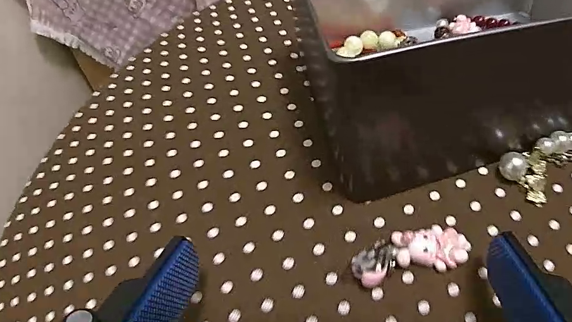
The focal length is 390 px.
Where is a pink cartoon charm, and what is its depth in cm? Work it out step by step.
Position in the image: (437, 248)
Edge pixels: (428, 228), (435, 270)
Apparent span = √((435 - 428)² + (270 - 228)²) = 43 px
Actual span ≈ 1.5 cm
Depth = focal length × actual span / apparent span = 390 × 1.5 / 43 = 13.6 cm
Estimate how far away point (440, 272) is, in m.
0.124
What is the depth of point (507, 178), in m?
0.142
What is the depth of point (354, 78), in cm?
10.1
